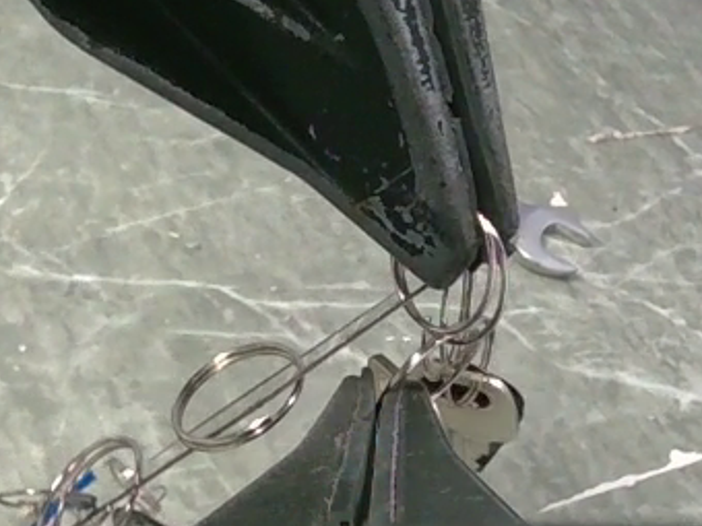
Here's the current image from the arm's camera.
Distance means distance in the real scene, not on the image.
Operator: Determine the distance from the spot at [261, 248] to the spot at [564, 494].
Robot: ~20.7 centimetres
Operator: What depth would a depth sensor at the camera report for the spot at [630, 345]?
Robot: ~49.1 centimetres
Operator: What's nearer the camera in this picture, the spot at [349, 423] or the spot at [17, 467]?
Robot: the spot at [349, 423]
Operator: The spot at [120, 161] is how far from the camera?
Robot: ~52.1 centimetres
